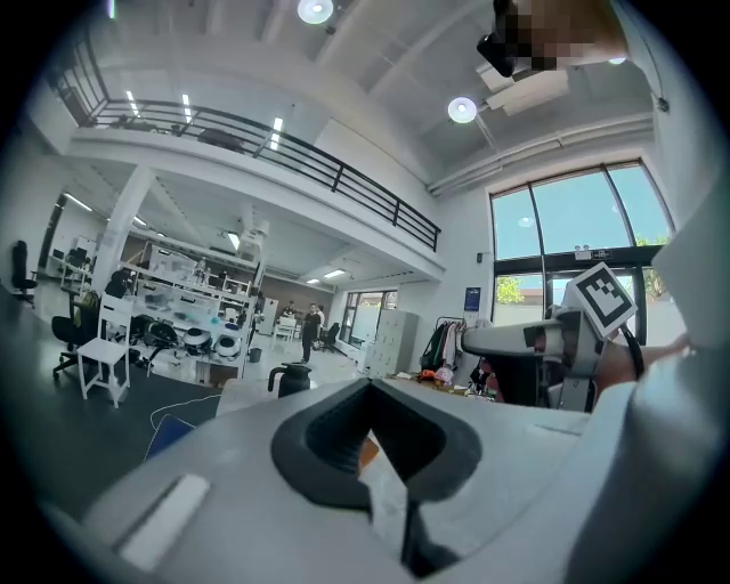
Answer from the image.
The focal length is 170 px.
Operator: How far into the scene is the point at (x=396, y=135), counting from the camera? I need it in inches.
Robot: I'd say 120.3 in.
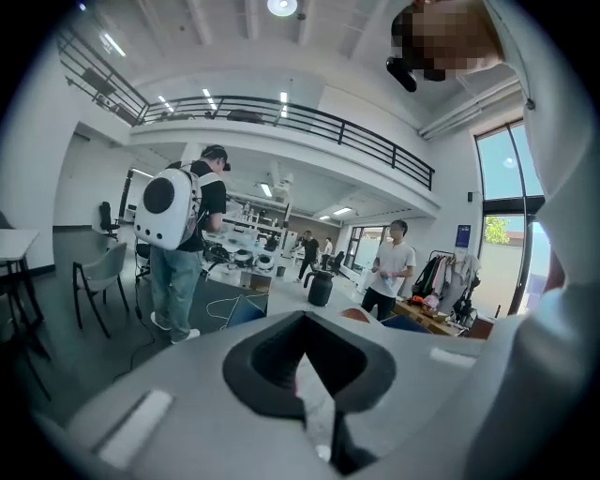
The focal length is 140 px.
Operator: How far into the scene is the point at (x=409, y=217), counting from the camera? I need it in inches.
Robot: I'd say 132.5 in.
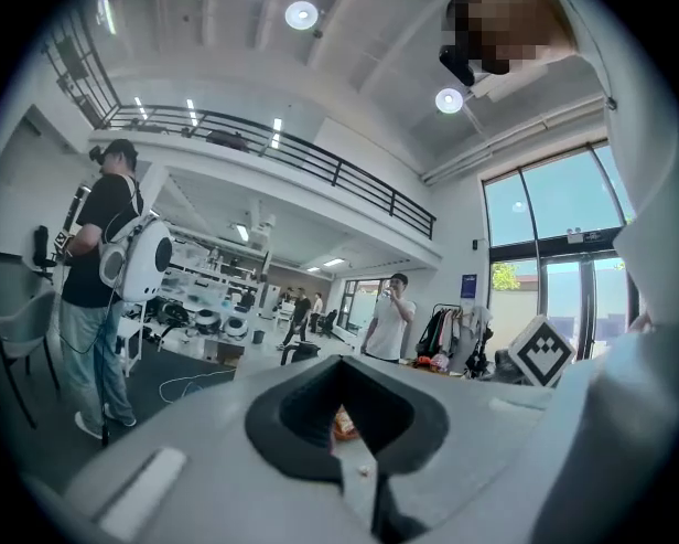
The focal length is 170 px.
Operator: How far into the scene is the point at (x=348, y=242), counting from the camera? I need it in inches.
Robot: I'd say 140.7 in.
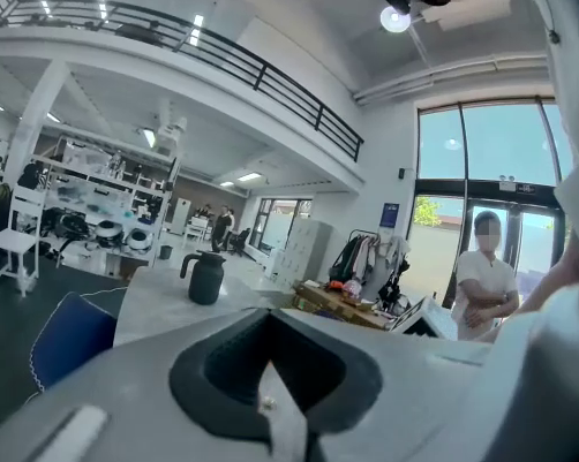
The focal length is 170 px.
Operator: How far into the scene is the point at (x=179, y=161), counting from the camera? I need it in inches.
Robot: I'd say 65.7 in.
